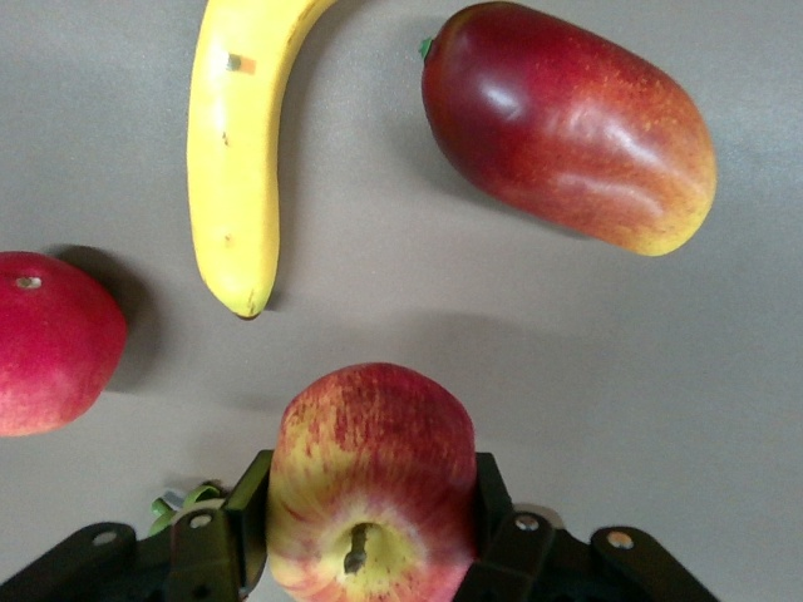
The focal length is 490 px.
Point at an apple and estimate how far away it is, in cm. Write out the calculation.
Location: (372, 485)
Opposite edges: (269, 482), (476, 482)
Apparent span = 476 - 269 = 207 px
Actual span ≈ 5.8 cm
Distance from the camera = focal length · actual span / apparent span = 490 · 5.8 / 207 = 13.7 cm
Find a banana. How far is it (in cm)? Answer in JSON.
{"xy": [249, 38], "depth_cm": 17.0}
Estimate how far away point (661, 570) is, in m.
0.096
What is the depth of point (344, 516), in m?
0.126
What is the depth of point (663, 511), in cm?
27.5
